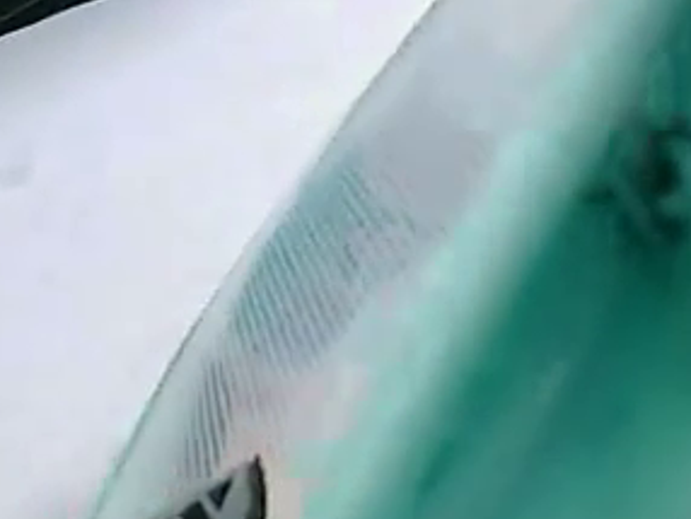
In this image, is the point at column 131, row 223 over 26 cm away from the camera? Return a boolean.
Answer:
True
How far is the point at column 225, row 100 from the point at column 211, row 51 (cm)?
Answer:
4.1
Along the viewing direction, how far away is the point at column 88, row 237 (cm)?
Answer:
41.4
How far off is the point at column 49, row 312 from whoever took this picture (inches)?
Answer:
15.2
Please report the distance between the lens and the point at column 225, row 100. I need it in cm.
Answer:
47.8
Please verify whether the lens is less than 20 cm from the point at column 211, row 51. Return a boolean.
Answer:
False
